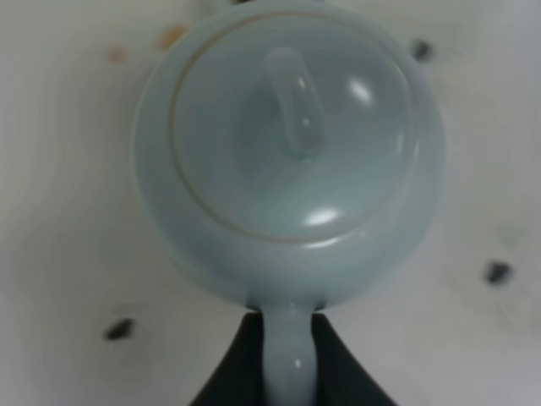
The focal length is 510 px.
> Find the real distance, not the image one, between the spot at pixel (74, 385) and the spot at pixel (90, 57). Use centimetres.
I'd say 16.0 cm.
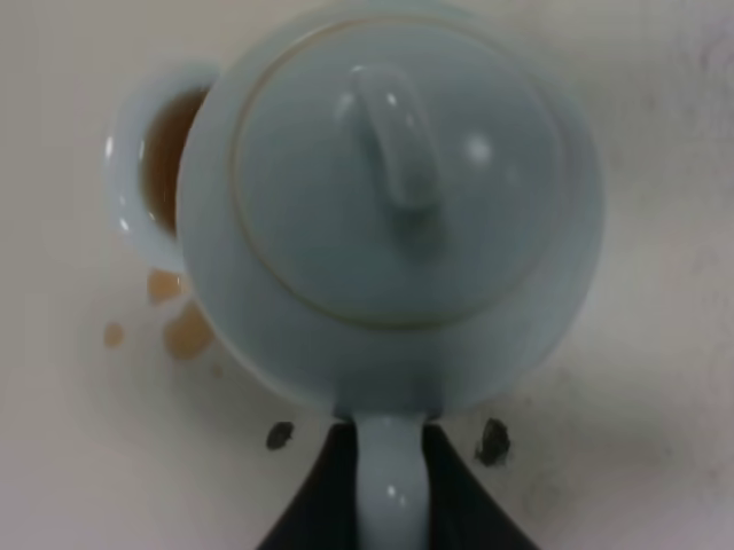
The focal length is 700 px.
> Find the real distance, not the image one, between the spot at pixel (576, 127) and the spot at pixel (664, 500). Use centimetres.
I'd say 9.3 cm.
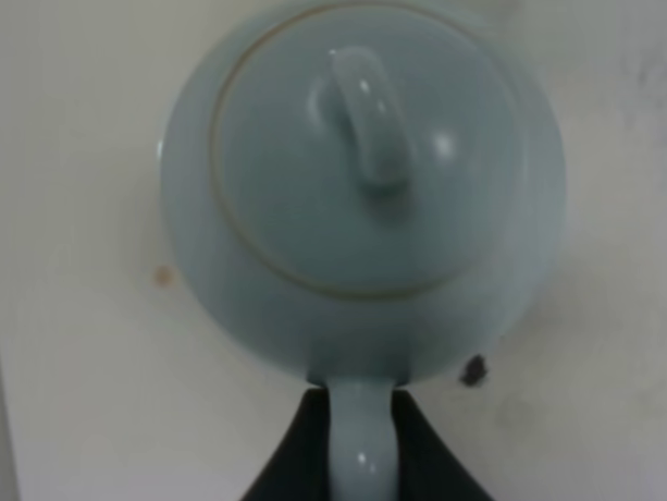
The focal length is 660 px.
> Find the real distance, not the image one, between the spot at pixel (22, 320) and the white table located at (65, 424). Use centimetres.
I'd say 5.7 cm.
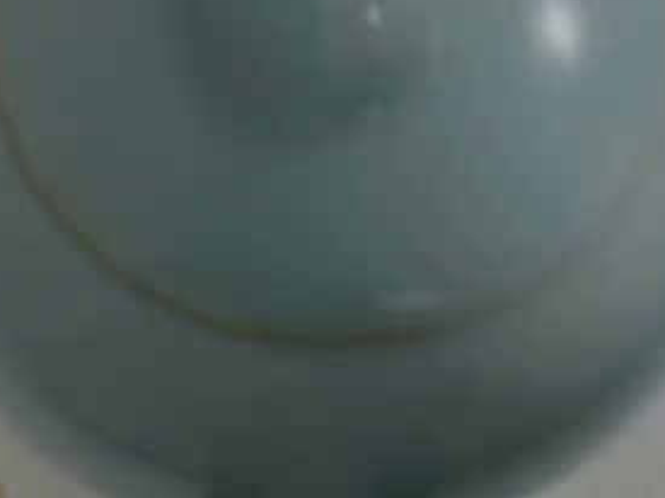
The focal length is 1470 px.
> Find the real distance, not the image one, between the spot at pixel (44, 482) and the spot at pixel (654, 443). Use centimetres.
I'd say 11.5 cm.
